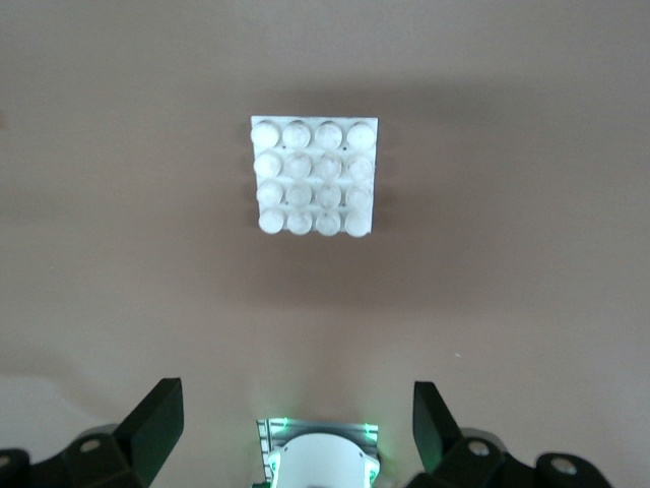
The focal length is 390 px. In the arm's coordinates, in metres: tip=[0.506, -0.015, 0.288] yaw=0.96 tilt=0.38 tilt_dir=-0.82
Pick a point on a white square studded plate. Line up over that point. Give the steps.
White square studded plate: pixel (315, 162)
Where the gripper would land: (335, 178)
Gap right in the picture ≈ -0.022 m
Gap up in the picture ≈ 0.015 m
Picture right, in the arm's axes = (cos(yaw), sin(yaw)) = (cos(0.96), sin(0.96)) = (0.574, 0.819)
Picture up, in the arm's axes = (-sin(yaw), cos(yaw)) = (-0.819, 0.574)
Move = gap right × picture right + gap up × picture up = -0.022 × (0.574, 0.819) + 0.015 × (-0.819, 0.574) = (-0.025, -0.009) m
New position = tip + move = (0.506, -0.015) + (-0.025, -0.009) = (0.481, -0.024) m
Length of the move = √((-0.025)² + (-0.009)²) = 0.027 m
Lined up already (within 0.02 m)? 0.027 ≥ 0.02, so no
